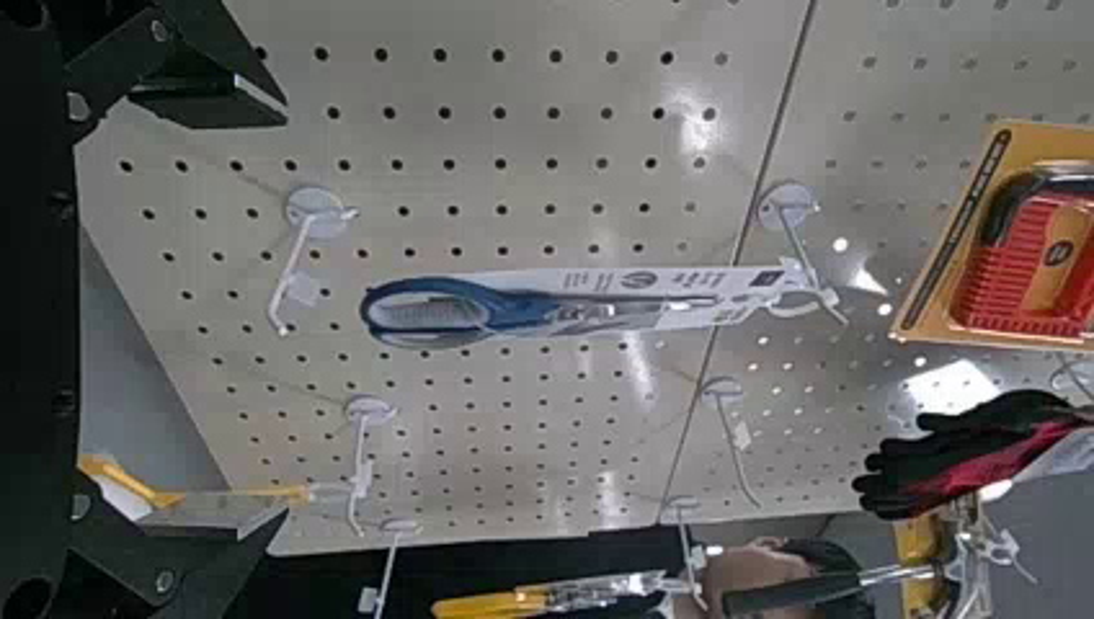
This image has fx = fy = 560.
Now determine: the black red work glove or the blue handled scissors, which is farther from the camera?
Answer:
black red work glove
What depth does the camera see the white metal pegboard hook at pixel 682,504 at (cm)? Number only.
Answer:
57.1
